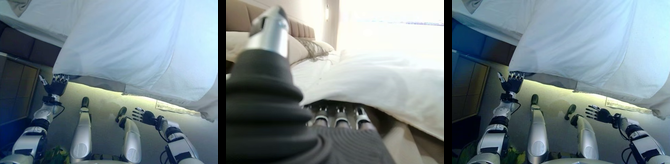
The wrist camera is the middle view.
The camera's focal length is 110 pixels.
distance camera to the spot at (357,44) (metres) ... 3.37
